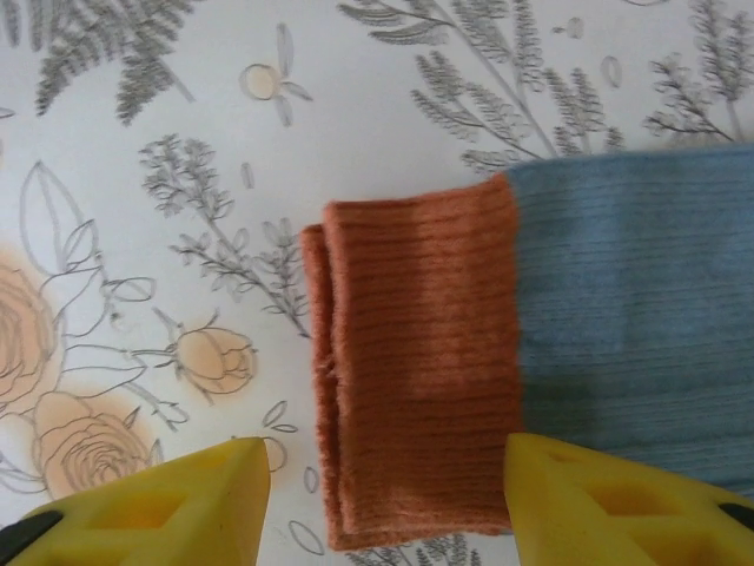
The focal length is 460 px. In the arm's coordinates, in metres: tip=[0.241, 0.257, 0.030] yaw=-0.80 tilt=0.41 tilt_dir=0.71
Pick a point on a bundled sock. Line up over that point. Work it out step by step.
Bundled sock: pixel (412, 276)
Going straight down, the gripper lands at: (385, 449)
Error right in the picture ≈ 0.007 m
Error up in the picture ≈ 0.037 m
Picture right, in the arm's axes = (cos(yaw), sin(yaw)) = (cos(-0.80), sin(-0.80)) = (0.697, -0.717)
Picture up, in the arm's axes = (-sin(yaw), cos(yaw)) = (0.717, 0.697)
Move = error right · picture right + error up · picture up = 0.007 · (0.697, -0.717) + 0.037 · (0.717, 0.697) = (0.031, 0.021) m
Target = tip + move = (0.241, 0.257) + (0.031, 0.021) = (0.272, 0.278) m
Length of the move = √(0.031² + 0.021²) = 0.037 m
Lined up already (within 0.02 m)? 0.037 ≥ 0.02, so no
